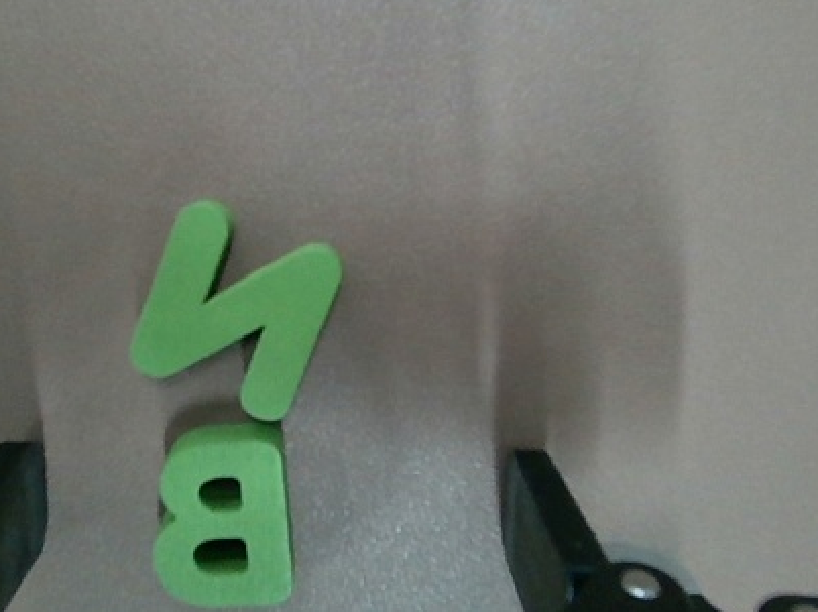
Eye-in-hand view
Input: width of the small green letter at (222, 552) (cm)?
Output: About 2.3 cm.
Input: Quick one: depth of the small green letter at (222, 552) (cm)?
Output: About 14.4 cm.
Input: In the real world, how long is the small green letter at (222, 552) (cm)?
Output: About 3.3 cm.
